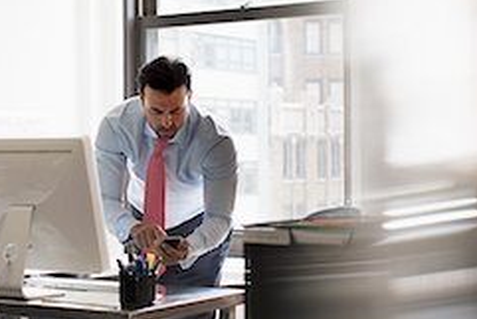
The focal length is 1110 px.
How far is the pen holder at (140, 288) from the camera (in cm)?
272.9
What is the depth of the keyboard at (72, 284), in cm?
317.8
